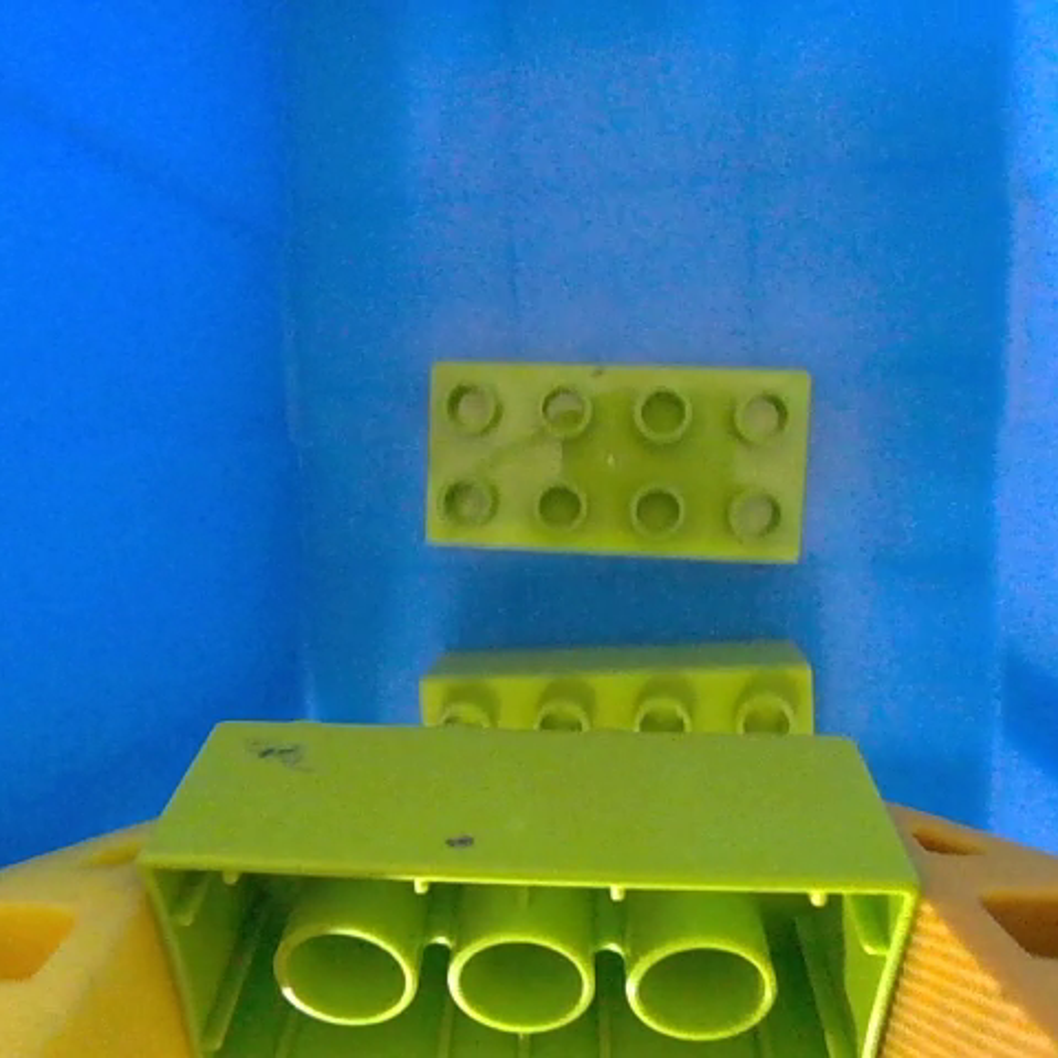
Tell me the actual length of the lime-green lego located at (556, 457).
Roughly 6.2 centimeters at its longest.
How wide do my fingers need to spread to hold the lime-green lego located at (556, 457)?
Roughly 3.0 centimeters.
